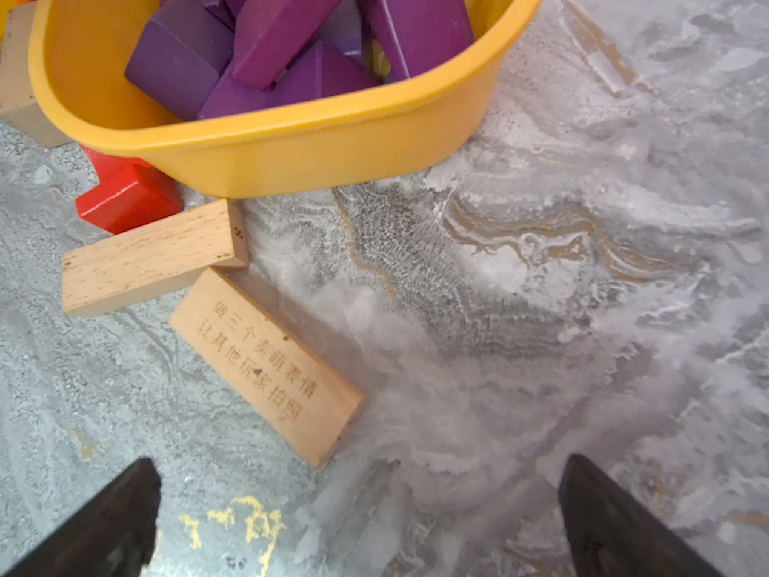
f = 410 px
Q1. How much should the hand move up or down, in its own frame, to line up with the yellow-orange storage bin @ x=305, y=155, in centimetres? Round it. Return JSON. Count down as positive.
A1. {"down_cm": -5}

Q2. The yellow-orange storage bin @ x=305, y=155 sits on which side of the fingers, left or right? Return JSON.
A2. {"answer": "left"}

Q3. how much further forward from fingertips to the yellow-orange storage bin @ x=305, y=155
Report lengths in centimetres. Round it. Return JSON.
A3. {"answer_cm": 7}

